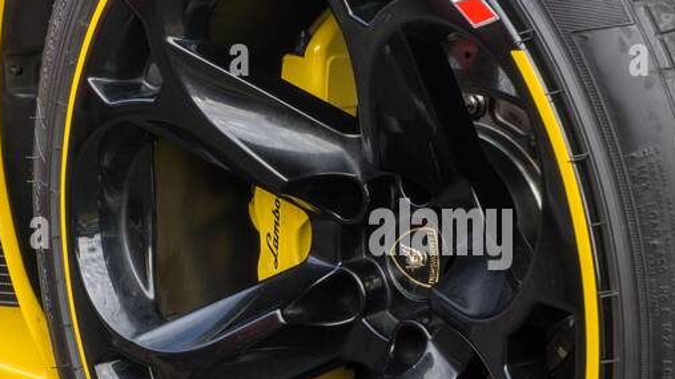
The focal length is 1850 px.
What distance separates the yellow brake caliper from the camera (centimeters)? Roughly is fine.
The yellow brake caliper is at a depth of 136 cm.
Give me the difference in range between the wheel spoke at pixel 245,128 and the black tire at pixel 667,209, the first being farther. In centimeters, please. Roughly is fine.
The wheel spoke at pixel 245,128 sits deeper in the scene than the black tire at pixel 667,209, by 24 cm.
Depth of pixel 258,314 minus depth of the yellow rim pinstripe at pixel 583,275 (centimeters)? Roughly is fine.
The depth offset of pixel 258,314 relative to the yellow rim pinstripe at pixel 583,275 is 20 cm.
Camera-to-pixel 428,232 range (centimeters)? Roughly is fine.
The camera sees pixel 428,232 at a depth of 117 cm.
